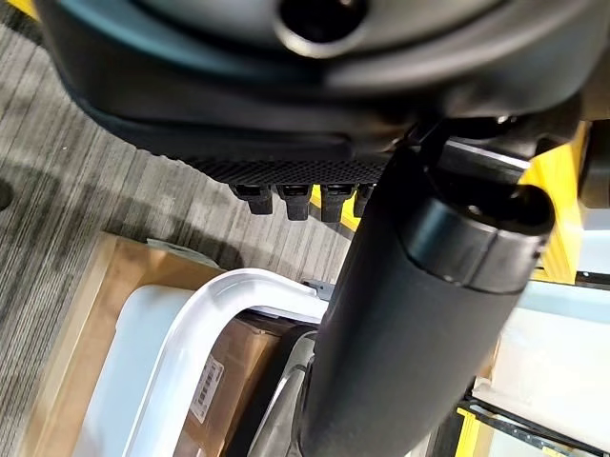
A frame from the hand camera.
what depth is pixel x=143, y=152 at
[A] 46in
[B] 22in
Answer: B
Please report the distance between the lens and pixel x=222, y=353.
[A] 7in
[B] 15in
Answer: B
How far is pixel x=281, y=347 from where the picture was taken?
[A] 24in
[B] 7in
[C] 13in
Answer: C
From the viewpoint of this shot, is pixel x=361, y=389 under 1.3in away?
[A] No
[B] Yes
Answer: A
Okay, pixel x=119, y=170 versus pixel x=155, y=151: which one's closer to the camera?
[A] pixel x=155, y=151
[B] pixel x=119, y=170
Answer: A
